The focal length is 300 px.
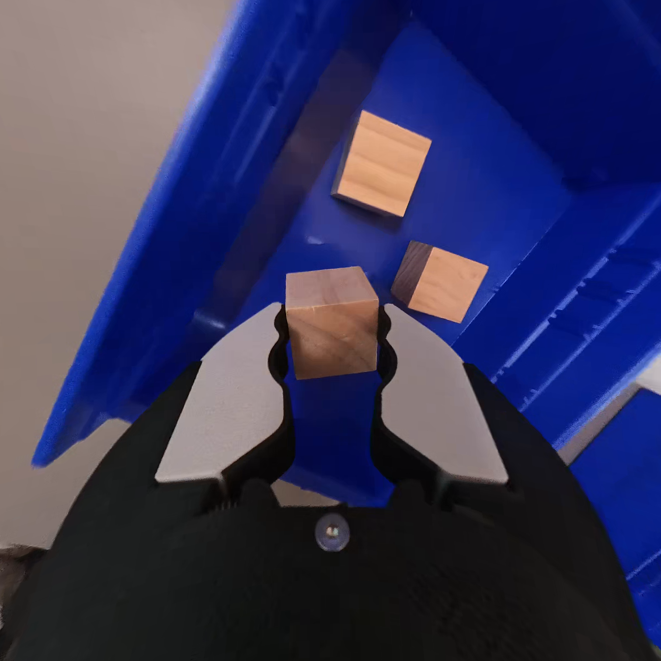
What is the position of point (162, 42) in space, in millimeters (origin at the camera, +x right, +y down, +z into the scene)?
(-89, -153, 155)

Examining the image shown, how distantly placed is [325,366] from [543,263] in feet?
0.576

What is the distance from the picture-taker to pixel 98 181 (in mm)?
176

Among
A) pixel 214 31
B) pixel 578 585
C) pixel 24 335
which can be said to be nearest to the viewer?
pixel 578 585

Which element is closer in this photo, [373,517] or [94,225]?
[373,517]

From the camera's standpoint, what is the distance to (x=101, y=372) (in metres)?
0.127

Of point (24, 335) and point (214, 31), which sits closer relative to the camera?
point (214, 31)

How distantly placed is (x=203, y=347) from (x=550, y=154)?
0.892 feet

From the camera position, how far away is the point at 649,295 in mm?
147

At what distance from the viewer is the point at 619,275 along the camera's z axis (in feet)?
0.529

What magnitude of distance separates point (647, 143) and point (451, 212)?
96mm

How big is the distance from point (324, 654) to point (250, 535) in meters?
0.018

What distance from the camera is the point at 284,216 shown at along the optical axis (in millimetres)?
192

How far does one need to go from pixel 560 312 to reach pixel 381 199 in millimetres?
129

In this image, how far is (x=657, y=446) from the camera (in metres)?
0.291

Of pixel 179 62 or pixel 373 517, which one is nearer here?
pixel 373 517

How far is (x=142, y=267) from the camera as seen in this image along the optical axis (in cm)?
10.7

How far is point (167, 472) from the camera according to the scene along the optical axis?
63mm

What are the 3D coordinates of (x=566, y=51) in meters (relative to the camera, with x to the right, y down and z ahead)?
(0.107, -0.127, 0.131)

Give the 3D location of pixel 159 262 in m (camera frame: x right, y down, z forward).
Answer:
(-0.067, -0.027, 0.116)

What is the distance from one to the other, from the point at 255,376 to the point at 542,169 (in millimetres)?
232

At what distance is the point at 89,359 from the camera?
11.2 cm

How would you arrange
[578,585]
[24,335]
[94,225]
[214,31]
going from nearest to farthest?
[578,585] < [214,31] < [94,225] < [24,335]
